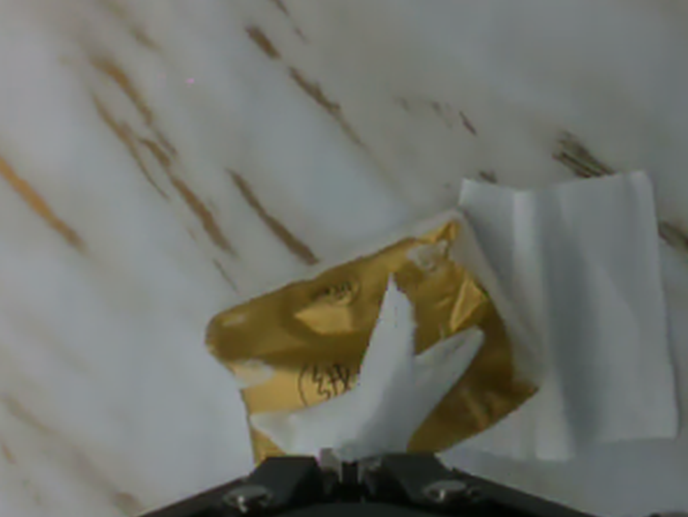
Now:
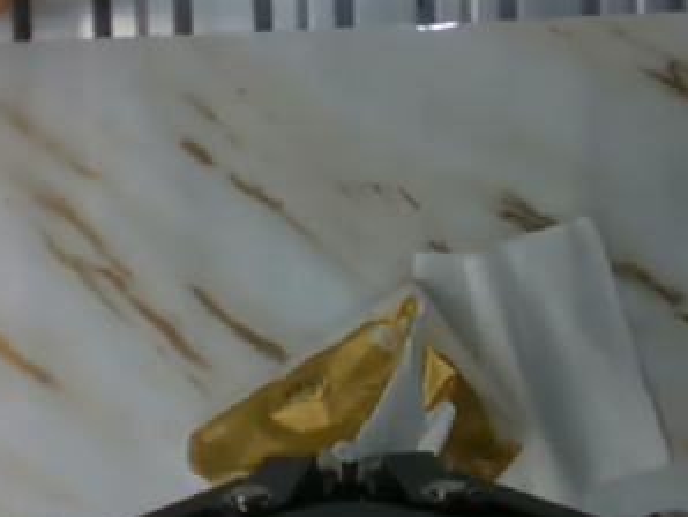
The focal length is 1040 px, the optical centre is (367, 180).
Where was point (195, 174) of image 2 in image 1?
[255, 62]
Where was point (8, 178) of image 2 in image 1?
[66, 35]
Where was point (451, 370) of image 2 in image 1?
[483, 297]
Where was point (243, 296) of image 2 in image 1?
[282, 193]
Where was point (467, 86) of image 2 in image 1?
[545, 18]
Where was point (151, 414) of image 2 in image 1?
[171, 294]
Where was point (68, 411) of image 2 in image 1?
[88, 278]
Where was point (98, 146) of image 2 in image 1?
[161, 17]
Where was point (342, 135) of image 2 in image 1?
[410, 46]
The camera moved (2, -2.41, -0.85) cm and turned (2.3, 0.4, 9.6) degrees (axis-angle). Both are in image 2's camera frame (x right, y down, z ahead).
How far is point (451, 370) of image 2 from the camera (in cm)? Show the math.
Match in image 1: (483, 297)
Lens distortion: small
Without the rotation = (483, 297) rotated by (-2.3, -0.4, -9.6) degrees = (498, 319)
Shift in y = 319 − 370 = -51 px
Pixels from centre = 319 − 180 = 139 px
Depth = (focal length × move down − pixels from centre × move ahead) / shift = (1040 × (-2.41) − 139 × (-0.85)) / (-51) = (-2506.4 − (-118.15)) / (-51) = -2388.25 / (-51) = 46.8 cm
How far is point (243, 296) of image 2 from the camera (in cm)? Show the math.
Match in image 1: (282, 193)
Lens distortion: small
Without the rotation = (282, 193) rotated by (-2.3, -0.4, -9.6) degrees = (281, 249)
Shift in y = 249 − 296 = -47 px
Pixels from centre = 249 − 180 = 69 px
Depth = (focal length × move down − pixels from centre × move ahead) / shift = (1040 × (-2.41) − 69 × (-0.85)) / (-47) = (-2506.4 − (-58.65)) / (-47) = -2447.75 / (-47) = 52.1 cm
